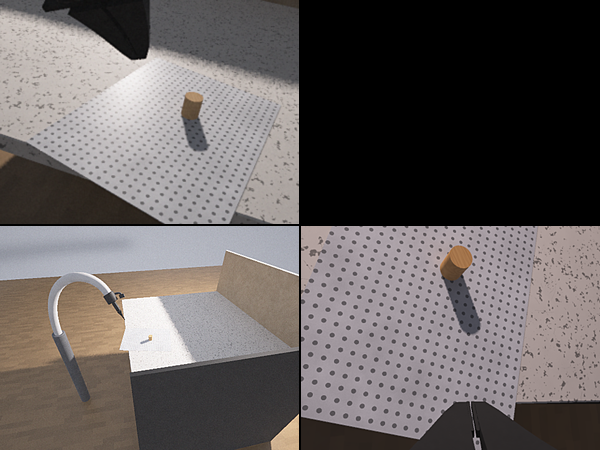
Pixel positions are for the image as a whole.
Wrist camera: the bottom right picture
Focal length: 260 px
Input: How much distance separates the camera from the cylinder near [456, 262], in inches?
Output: Around 11.6 in.
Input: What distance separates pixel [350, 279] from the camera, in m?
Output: 0.279 m from the camera.
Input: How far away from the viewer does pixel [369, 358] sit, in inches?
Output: Roughly 10.6 in.
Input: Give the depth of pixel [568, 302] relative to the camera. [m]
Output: Estimated at 0.392 m.
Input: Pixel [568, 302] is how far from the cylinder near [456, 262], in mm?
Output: About 197 mm, straight-line.
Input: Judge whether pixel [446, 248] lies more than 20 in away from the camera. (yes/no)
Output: No
